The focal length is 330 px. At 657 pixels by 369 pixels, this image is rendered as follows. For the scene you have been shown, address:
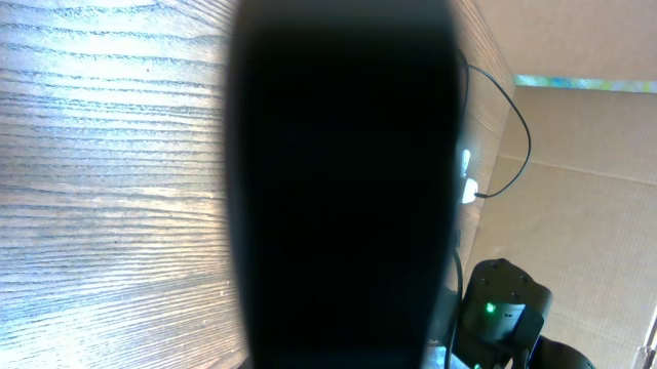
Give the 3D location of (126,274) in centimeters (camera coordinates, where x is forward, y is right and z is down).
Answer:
(23.2, -14.2, 6.2)

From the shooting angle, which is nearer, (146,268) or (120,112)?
(120,112)

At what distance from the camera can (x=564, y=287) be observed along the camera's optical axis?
87.9 cm

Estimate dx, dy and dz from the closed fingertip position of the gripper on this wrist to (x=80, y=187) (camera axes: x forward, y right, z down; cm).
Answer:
(10.3, -14.8, -3.3)

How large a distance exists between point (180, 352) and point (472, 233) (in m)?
0.892

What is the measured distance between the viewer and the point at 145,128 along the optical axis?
219mm

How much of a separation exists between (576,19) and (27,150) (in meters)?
0.780

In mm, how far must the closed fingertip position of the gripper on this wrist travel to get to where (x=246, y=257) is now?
215

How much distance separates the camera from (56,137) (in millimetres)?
184

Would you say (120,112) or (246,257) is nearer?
(120,112)

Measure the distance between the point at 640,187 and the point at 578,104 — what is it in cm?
26.1

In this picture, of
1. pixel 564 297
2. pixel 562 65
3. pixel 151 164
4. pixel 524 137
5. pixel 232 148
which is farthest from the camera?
pixel 524 137

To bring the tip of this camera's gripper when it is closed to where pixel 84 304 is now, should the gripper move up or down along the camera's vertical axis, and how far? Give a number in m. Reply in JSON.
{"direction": "down", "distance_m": 0.045}

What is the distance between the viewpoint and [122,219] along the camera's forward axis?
22.2cm

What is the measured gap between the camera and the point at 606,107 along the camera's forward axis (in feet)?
2.880

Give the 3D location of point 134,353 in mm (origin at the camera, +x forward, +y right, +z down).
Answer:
(251, -147, 128)

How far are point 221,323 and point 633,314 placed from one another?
983mm

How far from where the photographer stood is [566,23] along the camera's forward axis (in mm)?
603

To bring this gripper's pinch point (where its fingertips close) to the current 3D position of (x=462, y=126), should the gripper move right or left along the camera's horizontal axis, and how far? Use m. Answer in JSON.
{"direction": "right", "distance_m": 0.277}

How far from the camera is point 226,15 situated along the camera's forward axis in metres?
0.243

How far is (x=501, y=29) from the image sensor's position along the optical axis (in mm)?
679

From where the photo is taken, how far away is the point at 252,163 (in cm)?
27.0

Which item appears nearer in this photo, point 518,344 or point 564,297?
point 518,344

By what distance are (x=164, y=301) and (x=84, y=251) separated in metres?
0.075

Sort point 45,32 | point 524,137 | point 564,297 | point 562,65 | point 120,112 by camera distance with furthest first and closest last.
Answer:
point 524,137 → point 564,297 → point 562,65 → point 120,112 → point 45,32

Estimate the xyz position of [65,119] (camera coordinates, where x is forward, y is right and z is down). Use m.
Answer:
(0.185, -0.148, -0.037)

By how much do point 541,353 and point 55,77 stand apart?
0.449 m
